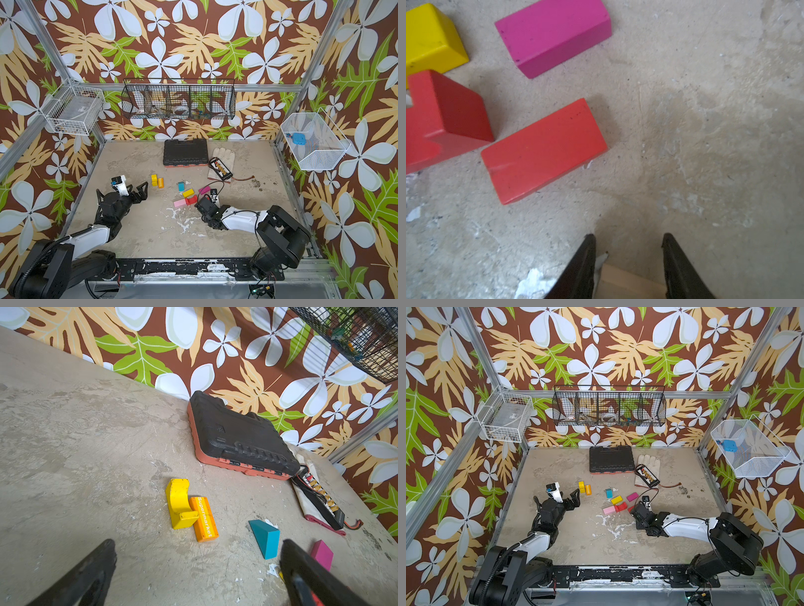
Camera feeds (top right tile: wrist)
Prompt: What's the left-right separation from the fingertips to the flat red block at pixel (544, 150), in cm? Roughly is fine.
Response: 4 left

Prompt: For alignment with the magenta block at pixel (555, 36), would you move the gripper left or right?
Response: left

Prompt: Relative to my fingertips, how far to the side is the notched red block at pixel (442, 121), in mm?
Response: 83 left

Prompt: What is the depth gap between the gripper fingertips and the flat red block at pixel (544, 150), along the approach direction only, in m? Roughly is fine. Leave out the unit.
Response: 0.02

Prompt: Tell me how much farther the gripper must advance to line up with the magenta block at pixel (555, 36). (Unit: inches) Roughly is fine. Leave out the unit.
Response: 2

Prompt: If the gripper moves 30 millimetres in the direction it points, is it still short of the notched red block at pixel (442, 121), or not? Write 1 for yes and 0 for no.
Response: 0

